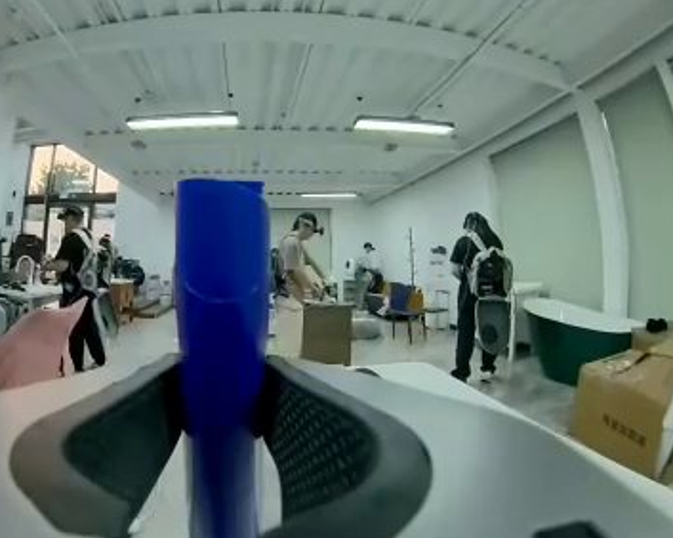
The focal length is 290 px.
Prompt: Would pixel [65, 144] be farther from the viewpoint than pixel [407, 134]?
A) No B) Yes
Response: A

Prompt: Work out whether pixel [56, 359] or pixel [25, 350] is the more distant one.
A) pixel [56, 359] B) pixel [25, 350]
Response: A

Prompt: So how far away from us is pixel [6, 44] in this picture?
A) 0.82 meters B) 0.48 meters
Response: A

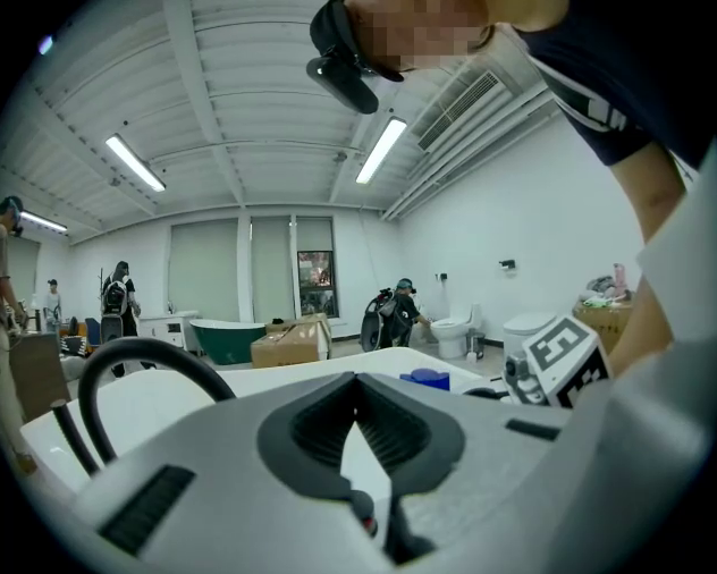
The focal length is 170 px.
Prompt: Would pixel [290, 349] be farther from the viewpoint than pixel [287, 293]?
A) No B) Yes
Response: A

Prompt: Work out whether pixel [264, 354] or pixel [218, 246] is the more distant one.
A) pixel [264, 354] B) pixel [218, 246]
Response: B

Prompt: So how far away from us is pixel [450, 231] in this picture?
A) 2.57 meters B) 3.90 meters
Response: A

